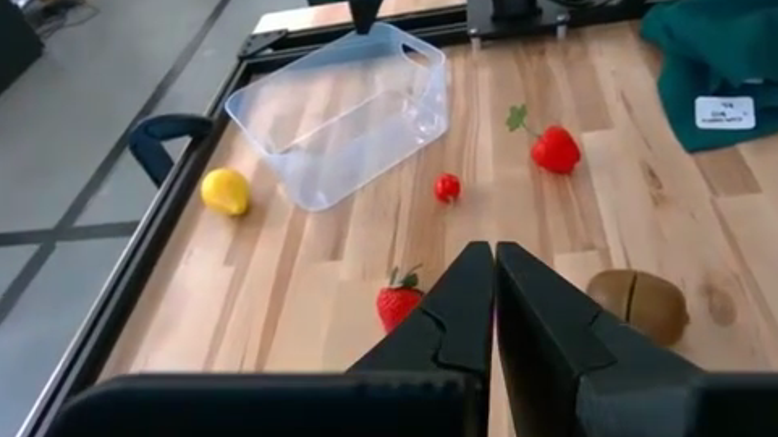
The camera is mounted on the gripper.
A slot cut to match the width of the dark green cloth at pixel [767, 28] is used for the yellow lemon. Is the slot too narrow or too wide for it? too wide
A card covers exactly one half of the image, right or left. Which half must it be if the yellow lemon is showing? right
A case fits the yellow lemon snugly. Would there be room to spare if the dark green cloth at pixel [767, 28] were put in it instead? no
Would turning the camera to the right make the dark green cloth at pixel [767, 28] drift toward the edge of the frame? no
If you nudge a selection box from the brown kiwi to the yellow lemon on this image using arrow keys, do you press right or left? left
